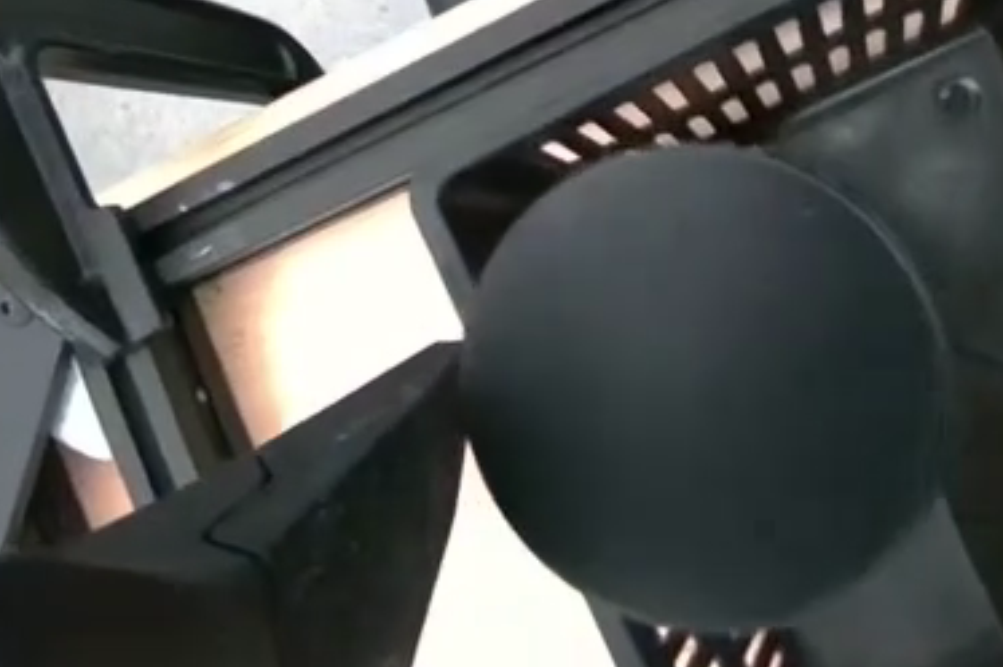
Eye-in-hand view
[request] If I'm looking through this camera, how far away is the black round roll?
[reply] 0.097 m
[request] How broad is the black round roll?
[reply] 0.054 m
